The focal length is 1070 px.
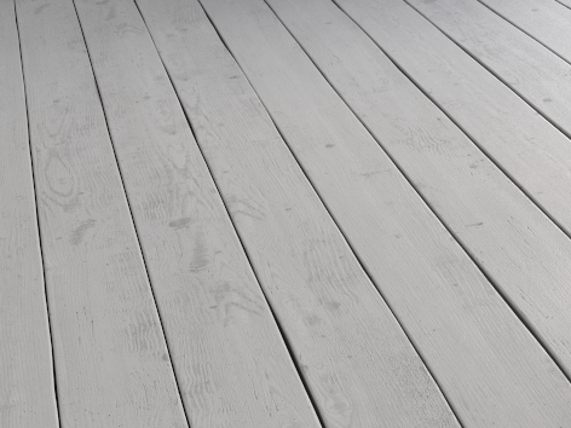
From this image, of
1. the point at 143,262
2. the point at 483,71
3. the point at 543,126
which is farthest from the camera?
the point at 483,71

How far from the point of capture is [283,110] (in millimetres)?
2354

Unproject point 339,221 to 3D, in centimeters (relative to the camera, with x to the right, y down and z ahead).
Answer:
(9, 1, 191)

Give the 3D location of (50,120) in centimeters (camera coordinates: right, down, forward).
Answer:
(-53, -21, 239)

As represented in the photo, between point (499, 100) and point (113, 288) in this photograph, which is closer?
point (113, 288)

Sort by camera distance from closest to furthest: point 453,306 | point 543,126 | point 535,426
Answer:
point 535,426 → point 453,306 → point 543,126

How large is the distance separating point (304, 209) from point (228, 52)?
85 centimetres

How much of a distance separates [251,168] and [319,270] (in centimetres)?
41

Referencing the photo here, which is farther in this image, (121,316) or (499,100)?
(499,100)

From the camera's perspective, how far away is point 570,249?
178 centimetres

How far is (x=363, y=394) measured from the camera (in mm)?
1489

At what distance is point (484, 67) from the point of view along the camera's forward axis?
2502 mm

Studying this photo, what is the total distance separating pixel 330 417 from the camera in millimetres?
1451

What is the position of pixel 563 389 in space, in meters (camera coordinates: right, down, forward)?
(0.37, 0.24, 1.47)

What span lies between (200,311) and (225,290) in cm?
7

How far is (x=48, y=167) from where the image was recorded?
218 cm

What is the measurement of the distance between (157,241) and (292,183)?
305 millimetres

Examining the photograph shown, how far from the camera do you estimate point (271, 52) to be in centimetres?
267

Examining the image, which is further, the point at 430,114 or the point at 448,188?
the point at 430,114

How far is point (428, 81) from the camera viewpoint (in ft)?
8.01

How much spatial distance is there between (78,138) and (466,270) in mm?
957

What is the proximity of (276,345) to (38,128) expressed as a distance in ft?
3.29

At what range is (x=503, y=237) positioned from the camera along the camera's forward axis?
72.0 inches
